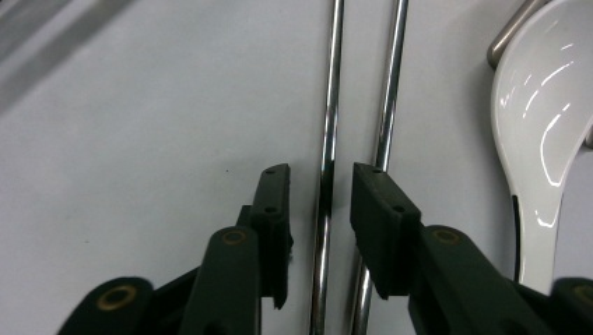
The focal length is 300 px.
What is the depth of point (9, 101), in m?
0.10
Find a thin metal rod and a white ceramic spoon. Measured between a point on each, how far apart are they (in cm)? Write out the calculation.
Thin metal rod: pixel (327, 155), depth ≈ 11.5 cm
White ceramic spoon: pixel (541, 91), depth ≈ 10.6 cm
Difference across the image ≈ 7.8 cm
Depth difference = 11.5 - 10.6 = 0.9 cm
Straight-line distance = √(difference across the image² + depth difference²) = √(7.8² + 0.9²) = 7.9 cm
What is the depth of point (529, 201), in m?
0.11
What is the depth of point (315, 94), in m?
0.11
